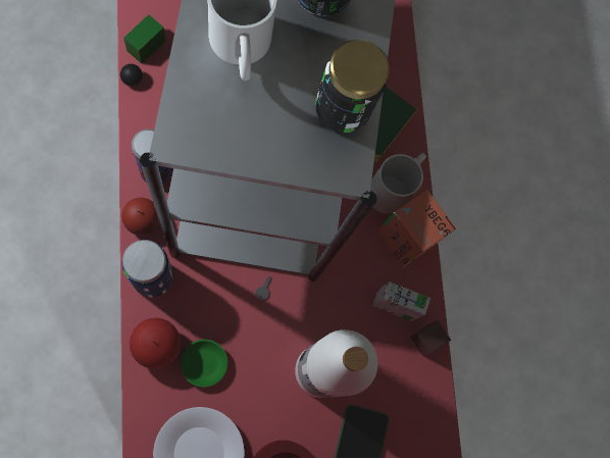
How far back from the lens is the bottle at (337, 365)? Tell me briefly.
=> Depth: 91.1 centimetres.
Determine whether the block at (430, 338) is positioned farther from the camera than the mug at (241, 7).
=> Yes
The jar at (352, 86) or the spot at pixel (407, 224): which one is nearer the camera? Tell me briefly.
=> The jar at (352, 86) is closer to the camera.
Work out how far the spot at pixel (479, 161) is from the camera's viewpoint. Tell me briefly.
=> That's 202.8 centimetres.
